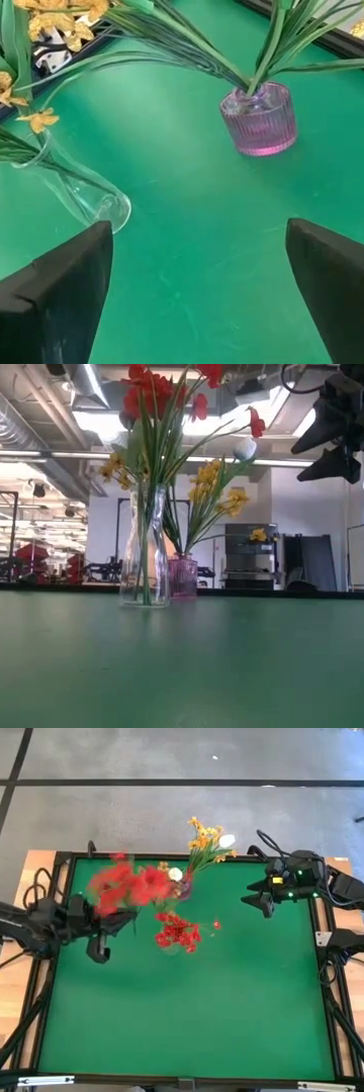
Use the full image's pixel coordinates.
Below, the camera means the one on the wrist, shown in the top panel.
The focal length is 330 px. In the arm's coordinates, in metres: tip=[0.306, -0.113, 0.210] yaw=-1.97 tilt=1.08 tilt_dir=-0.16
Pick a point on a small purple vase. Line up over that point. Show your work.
Small purple vase: at (259, 120)
Going straight down, the gripper lands at: (283, 348)
Offset right in the picture ≈ 0.026 m (as if seen from straight overhead; perspective puts the point's pixel left of the landing spot)
Offset up in the picture ≈ 0.191 m
Picture right, in the arm's axes = (cos(yaw), sin(yaw)) = (cos(-1.97), sin(-1.97)) = (-0.389, -0.921)
Picture up, in the arm's axes = (-sin(yaw), cos(yaw)) = (0.921, -0.389)
Move = offset right × picture right + offset up × picture up = 0.026 × (-0.389, -0.921) + 0.191 × (0.921, -0.389) = (0.166, -0.098) m
New position = tip + move = (0.306, -0.113) + (0.166, -0.098) = (0.472, -0.211) m
Length of the move = √(0.166² + (-0.098)²) = 0.193 m
Lined up to begin with (within 0.02 m)? 0.193 ≥ 0.02, so no
